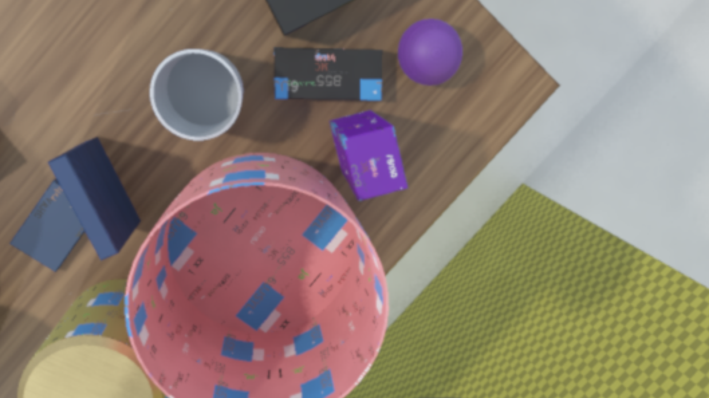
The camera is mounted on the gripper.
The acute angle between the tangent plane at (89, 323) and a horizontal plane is 90 deg.
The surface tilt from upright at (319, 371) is 1 deg.
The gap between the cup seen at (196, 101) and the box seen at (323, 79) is 1.9 centimetres.
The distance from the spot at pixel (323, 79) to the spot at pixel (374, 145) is 9.0 centimetres.
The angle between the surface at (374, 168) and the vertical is 90 deg.
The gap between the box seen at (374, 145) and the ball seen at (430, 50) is 3.0 centimetres.
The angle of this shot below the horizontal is 77 deg.
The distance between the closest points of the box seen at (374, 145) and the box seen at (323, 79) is 0.7 centimetres.
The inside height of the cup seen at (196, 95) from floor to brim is 5.4 centimetres.
